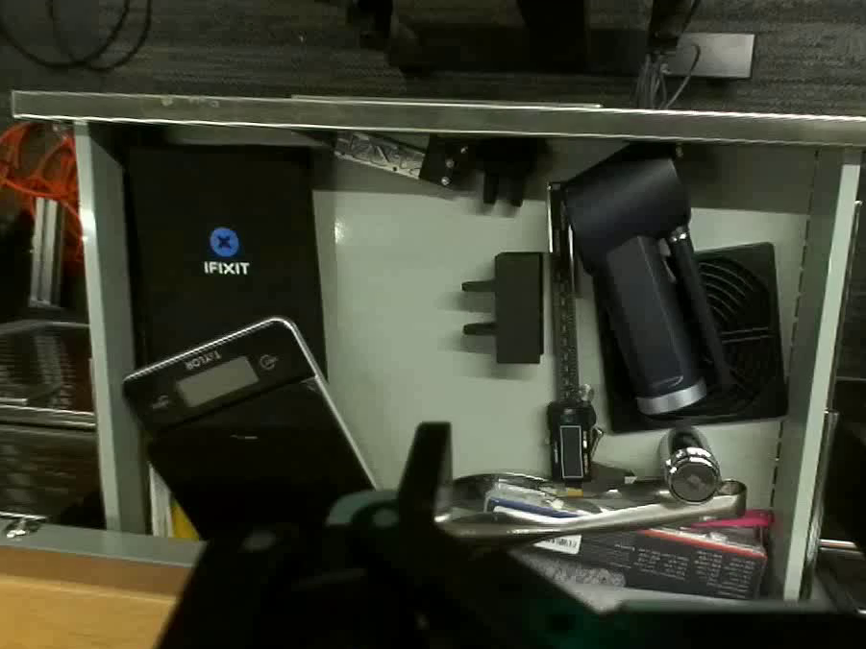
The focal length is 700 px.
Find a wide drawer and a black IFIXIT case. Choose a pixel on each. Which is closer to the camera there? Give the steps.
Wide drawer: pixel (467, 116), depth: about 43.4 cm
Black IFIXIT case: pixel (224, 191), depth: about 50.0 cm
Depths: 43.4 < 50.0
Answer: wide drawer
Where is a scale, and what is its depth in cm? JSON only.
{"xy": [218, 380], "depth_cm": 52.2}
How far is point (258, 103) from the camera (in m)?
0.449
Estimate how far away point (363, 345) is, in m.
0.547
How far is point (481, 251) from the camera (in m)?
0.521
